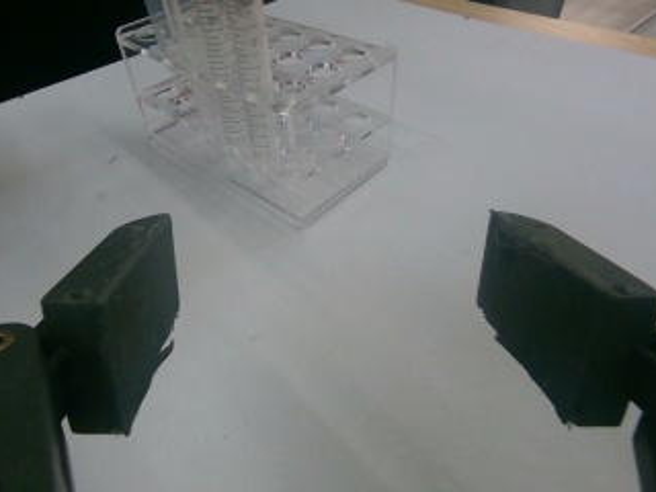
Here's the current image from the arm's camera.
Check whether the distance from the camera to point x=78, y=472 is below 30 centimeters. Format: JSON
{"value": true}
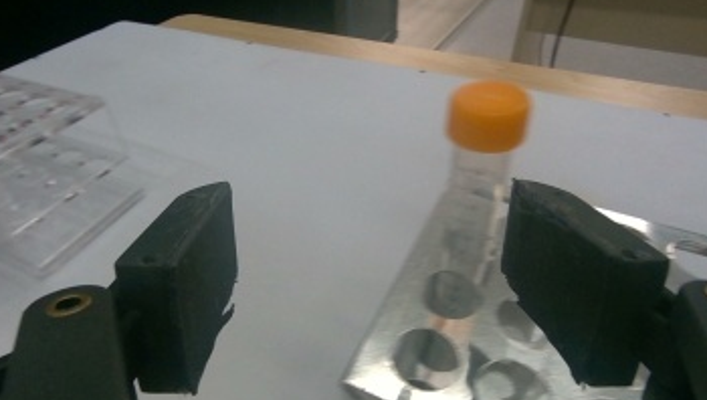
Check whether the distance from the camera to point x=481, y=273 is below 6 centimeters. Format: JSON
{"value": false}
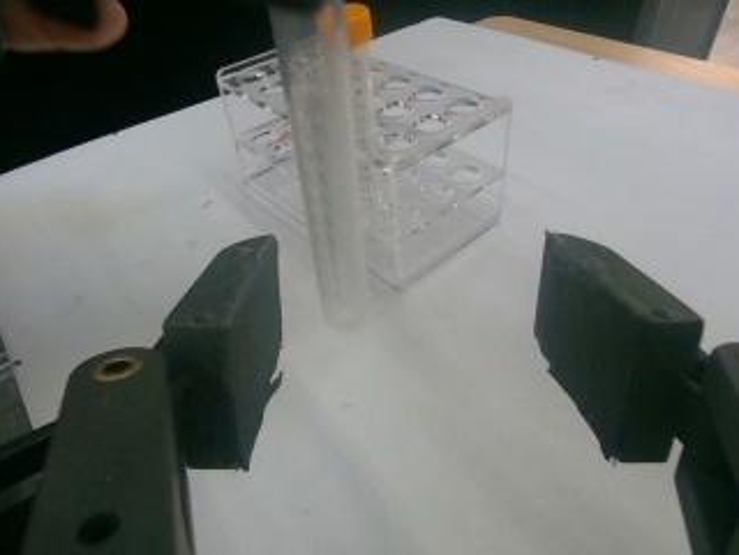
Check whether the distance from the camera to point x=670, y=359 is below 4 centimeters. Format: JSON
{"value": false}
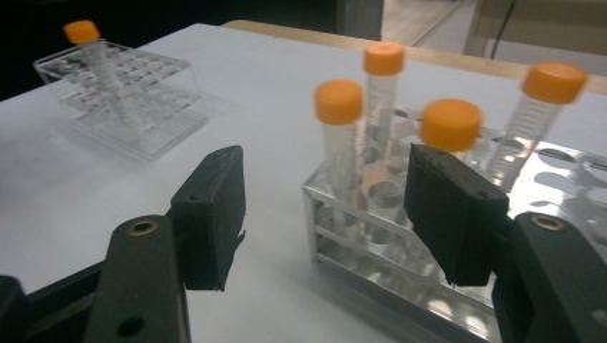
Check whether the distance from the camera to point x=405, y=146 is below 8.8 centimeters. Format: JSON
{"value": false}
